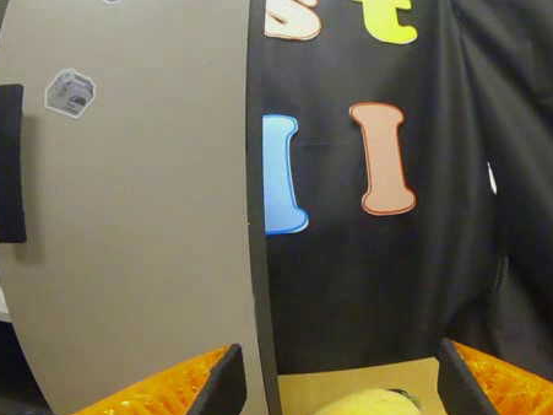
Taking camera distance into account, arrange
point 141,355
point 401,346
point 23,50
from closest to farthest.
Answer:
1. point 23,50
2. point 141,355
3. point 401,346

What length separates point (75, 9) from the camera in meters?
0.285

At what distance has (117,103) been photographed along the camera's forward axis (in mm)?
312

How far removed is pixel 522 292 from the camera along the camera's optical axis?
32.02 inches

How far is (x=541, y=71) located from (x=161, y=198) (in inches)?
35.10

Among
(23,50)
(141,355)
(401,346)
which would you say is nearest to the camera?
(23,50)

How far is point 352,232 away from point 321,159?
0.655 feet

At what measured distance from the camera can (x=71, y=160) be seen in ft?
1.006

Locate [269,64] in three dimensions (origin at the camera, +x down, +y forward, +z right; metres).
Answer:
(-0.373, 0.850, -0.026)

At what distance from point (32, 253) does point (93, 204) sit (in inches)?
3.19

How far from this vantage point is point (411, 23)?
96.7 centimetres

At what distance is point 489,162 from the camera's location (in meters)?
0.906

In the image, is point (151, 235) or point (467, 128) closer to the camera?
point (151, 235)

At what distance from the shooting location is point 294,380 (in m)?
0.832

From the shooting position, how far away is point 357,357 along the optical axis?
2.895ft

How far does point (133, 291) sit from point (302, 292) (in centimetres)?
56.1

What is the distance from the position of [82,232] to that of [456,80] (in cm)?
101.7

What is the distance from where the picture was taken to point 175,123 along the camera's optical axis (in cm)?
33.0

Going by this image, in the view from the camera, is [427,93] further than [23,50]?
Yes

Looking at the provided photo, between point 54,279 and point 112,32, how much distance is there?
255 mm

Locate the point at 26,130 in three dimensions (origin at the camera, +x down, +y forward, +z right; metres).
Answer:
(-0.070, 0.288, -0.225)

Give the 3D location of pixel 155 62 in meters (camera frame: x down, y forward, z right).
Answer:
(-0.144, 0.318, -0.114)

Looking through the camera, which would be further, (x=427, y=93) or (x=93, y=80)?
(x=427, y=93)
